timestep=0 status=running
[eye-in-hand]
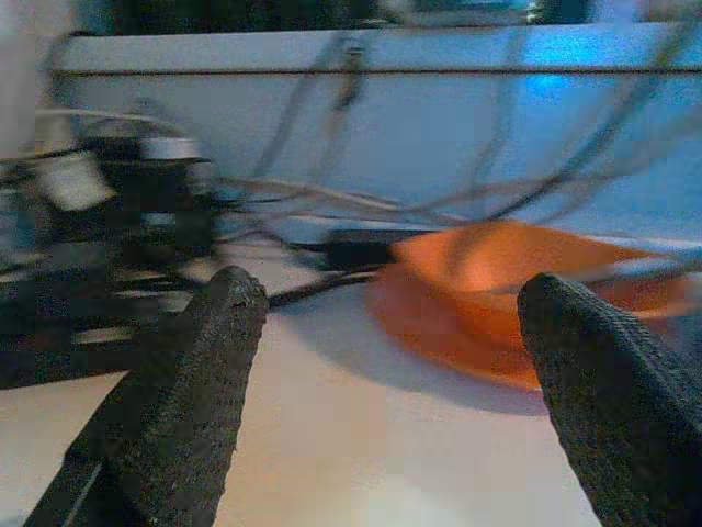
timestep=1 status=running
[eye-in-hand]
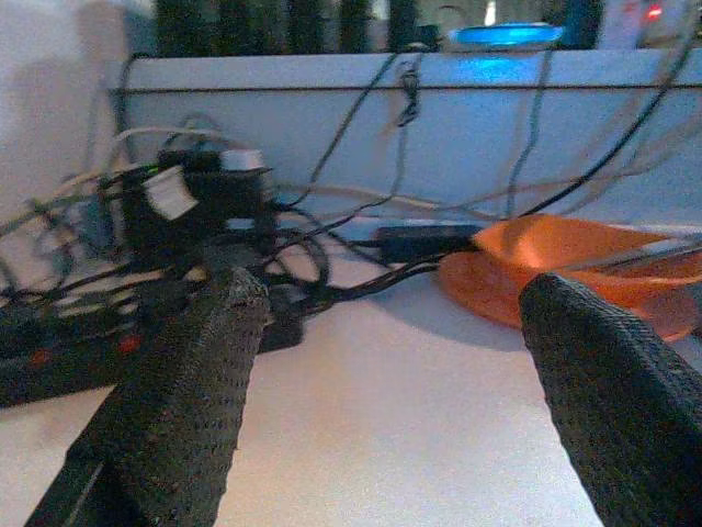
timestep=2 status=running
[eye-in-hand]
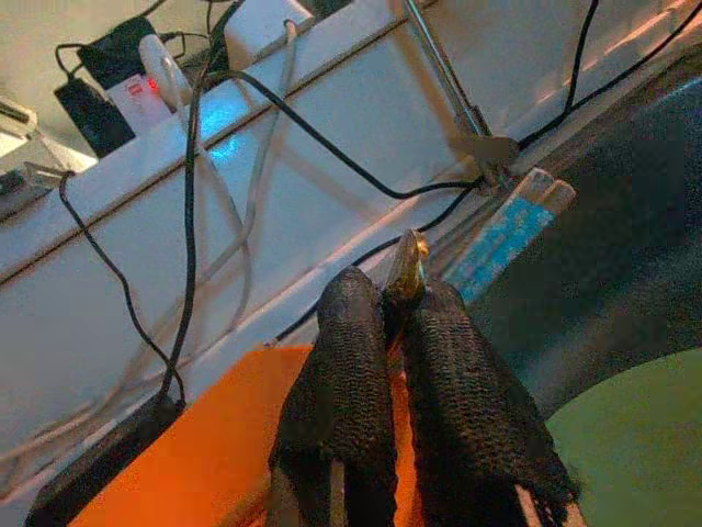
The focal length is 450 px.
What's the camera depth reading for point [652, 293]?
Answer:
43.3 cm
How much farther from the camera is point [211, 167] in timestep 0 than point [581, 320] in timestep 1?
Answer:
41.7 cm
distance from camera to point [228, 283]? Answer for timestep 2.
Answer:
44.0 cm
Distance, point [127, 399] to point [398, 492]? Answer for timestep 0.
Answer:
16.6 cm
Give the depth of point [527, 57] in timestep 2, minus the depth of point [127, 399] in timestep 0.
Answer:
44.4 cm
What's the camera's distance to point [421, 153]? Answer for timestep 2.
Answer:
47.9 cm
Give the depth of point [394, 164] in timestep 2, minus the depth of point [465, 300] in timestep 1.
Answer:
6.6 cm
